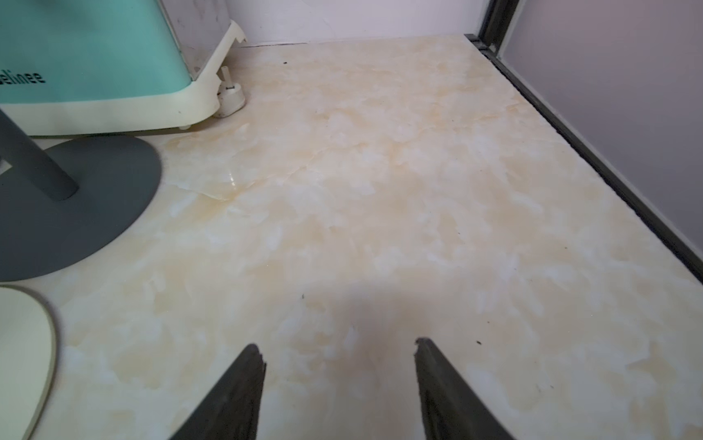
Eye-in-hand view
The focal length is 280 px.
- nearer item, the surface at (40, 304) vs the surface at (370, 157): the surface at (40, 304)
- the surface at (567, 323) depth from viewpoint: 17 cm
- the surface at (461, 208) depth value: 22 cm
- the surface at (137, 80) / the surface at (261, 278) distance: 19 cm
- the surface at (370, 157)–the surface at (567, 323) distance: 18 cm
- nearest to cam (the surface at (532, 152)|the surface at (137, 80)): the surface at (137, 80)
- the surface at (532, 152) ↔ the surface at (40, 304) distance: 39 cm
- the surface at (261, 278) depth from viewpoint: 18 cm
